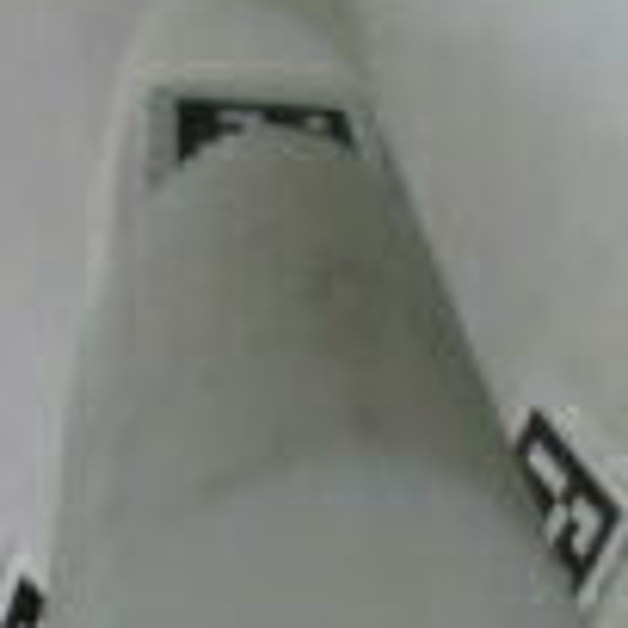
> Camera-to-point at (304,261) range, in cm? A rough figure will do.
I'd estimate 7 cm.
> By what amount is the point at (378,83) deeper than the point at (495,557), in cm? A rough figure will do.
Close to 9 cm.
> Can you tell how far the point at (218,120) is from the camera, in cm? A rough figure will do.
Roughly 11 cm from the viewpoint.
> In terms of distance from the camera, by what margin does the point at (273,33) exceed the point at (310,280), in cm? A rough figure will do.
The point at (273,33) is 6 cm farther back.
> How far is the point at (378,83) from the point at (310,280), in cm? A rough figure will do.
Roughly 8 cm.
